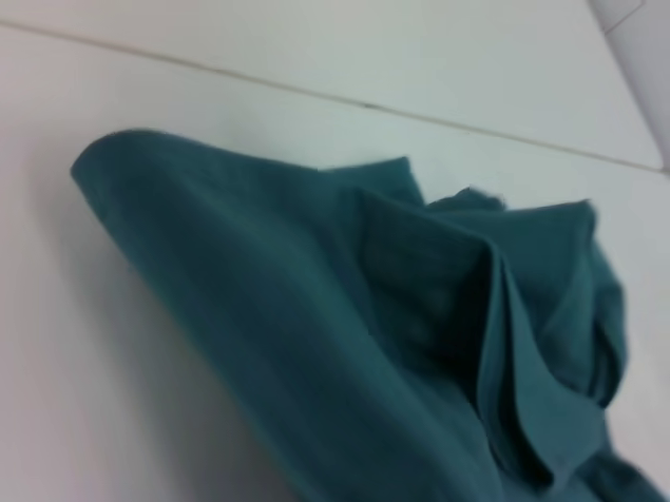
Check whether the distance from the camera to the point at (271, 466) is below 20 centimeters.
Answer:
No.
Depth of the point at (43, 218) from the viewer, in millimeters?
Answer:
247 millimeters.
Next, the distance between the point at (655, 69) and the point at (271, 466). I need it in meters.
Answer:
0.683 meters.
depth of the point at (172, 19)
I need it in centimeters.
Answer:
33.7 centimeters.
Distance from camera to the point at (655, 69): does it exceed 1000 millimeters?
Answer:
No.
